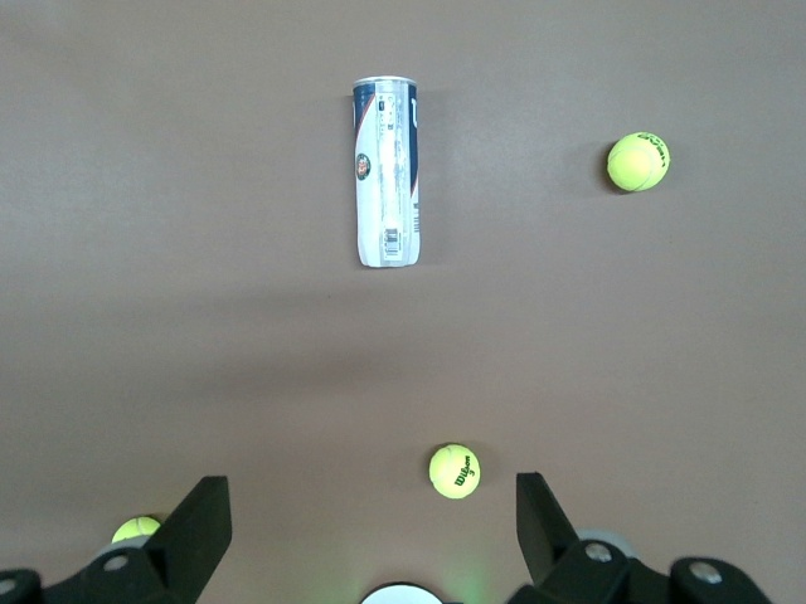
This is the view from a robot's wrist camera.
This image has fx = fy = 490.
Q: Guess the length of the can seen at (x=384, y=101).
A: 207 millimetres
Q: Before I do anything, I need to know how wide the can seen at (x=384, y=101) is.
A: 71 millimetres
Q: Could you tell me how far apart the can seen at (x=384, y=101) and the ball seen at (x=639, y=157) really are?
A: 295 millimetres
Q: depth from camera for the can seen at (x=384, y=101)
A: 532 millimetres
